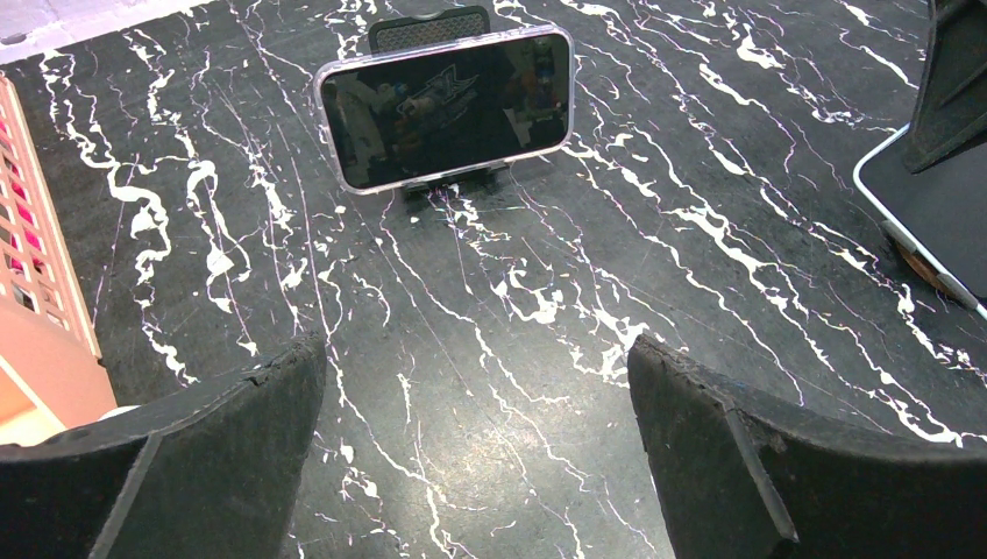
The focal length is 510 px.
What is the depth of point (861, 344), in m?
0.296
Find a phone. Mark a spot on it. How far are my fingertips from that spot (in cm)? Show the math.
Where the fingertips would meet: pixel (476, 344), depth ≈ 14.9 cm
Phone: pixel (454, 107), depth ≈ 29.2 cm
Ahead = object depth − fingertip depth = 29.2 − 14.9 = 14.3 cm
Right of the fingertips ≈ -1.5 cm
Down from the fingertips ≈ -12.0 cm
Total distance = √(ahead² + right² + down²) = √(14.3² + (-1.5)² + (-12.0)²) = 18.7 cm
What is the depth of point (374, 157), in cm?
29.4
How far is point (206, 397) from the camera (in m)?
0.093
